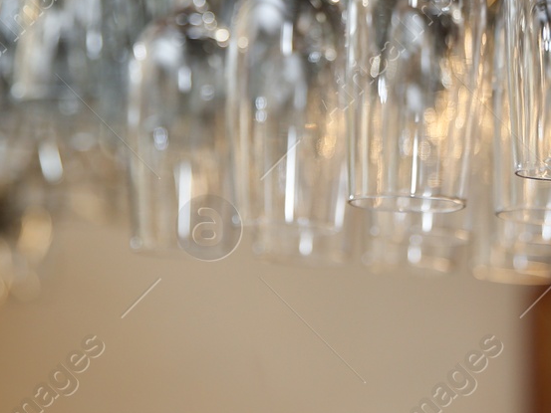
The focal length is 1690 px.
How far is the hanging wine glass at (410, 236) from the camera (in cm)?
99.9
